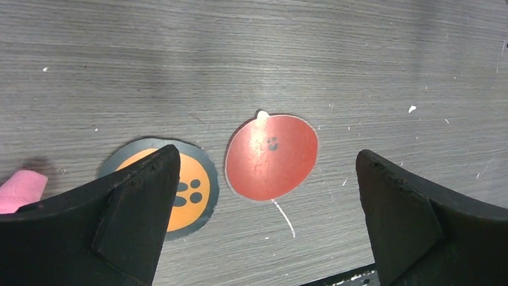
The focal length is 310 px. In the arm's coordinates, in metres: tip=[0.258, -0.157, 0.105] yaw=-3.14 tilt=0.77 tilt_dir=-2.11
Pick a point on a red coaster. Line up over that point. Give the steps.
Red coaster: at (271, 157)
Where the gripper would land: (212, 115)
Offset right in the image ≈ 0.050 m
Offset up in the image ≈ -0.041 m
Image right, in the arm's axes = (cos(yaw), sin(yaw)) = (cos(-3.14), sin(-3.14)) = (-1.000, -0.002)
Image up, in the arm's axes = (-sin(yaw), cos(yaw)) = (0.002, -1.000)
Move = offset right · image right + offset up · image up = 0.050 · (-1.000, -0.002) + (-0.041) · (0.002, -1.000) = (-0.050, 0.041) m
New position = tip + move = (0.258, -0.157) + (-0.050, 0.041) = (0.208, -0.116) m
Length of the move = √((-0.050)² + 0.041²) = 0.065 m
Lined up to begin with (within 0.02 m)? 0.065 ≥ 0.02, so no
